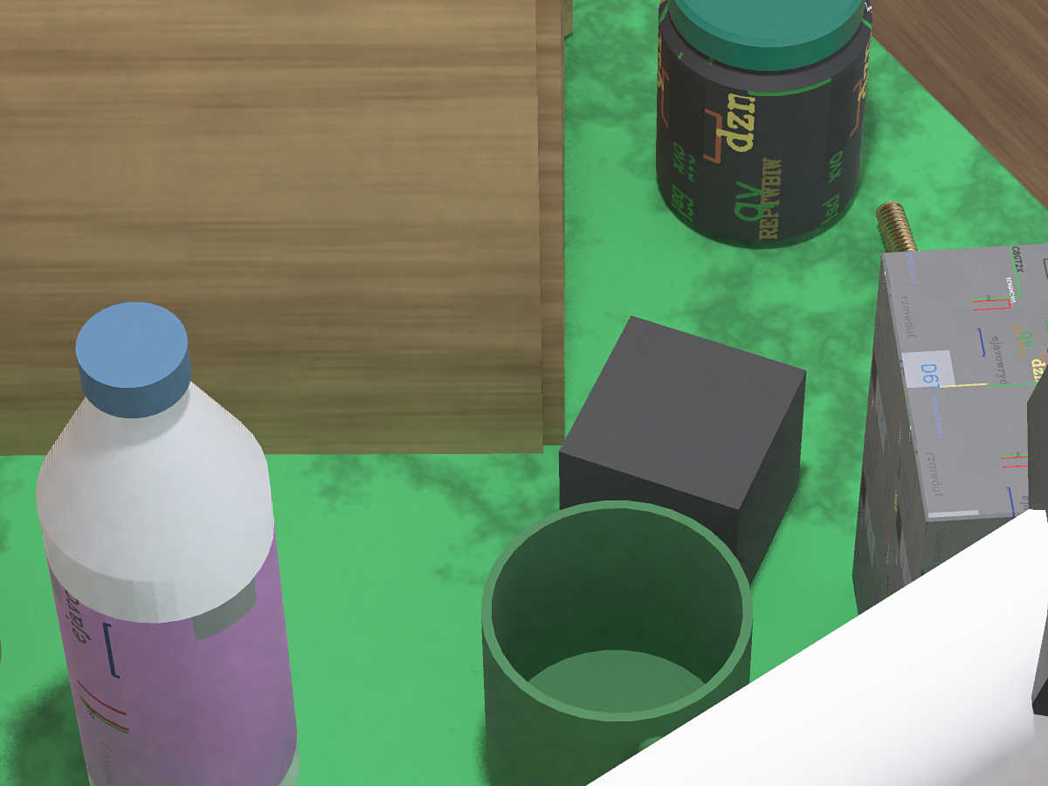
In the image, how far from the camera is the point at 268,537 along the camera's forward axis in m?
1.060

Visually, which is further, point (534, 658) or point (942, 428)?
point (534, 658)

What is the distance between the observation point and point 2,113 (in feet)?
3.653

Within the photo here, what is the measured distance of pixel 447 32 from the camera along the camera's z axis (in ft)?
3.562

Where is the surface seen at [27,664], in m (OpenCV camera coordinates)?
(-0.157, 0.086, 1.189)

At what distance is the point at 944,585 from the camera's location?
62.2 cm

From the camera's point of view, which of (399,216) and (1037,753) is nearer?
(1037,753)

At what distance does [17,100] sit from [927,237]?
13.62 inches

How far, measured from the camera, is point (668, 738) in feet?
2.094

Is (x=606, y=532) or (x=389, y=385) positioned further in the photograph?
(x=389, y=385)

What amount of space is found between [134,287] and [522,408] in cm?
13.5

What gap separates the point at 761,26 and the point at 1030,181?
1330 mm

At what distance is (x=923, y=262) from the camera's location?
1079mm

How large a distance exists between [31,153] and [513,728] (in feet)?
0.738

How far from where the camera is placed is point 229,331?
3.908ft

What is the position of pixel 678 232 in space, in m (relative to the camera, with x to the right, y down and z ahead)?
(0.053, -0.055, 1.299)

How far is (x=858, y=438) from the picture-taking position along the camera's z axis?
124.1 cm
